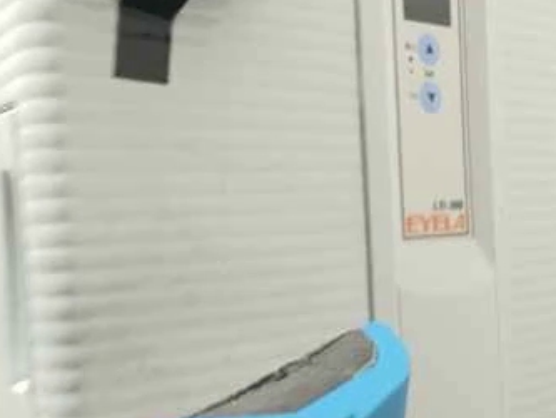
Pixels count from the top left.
(1) distance camera the spot at pixel (x=314, y=56)
Use inches.
Solution: 10.4
(2) Where in the image do you see the ribbed door, and how far from the camera (in inches)?
Solution: (x=221, y=214), 9.4 in
(3) If you stretched a string from the spot at pixel (x=39, y=213) straight to the spot at pixel (x=47, y=326), how long would it be, in inches?
Solution: 1.3
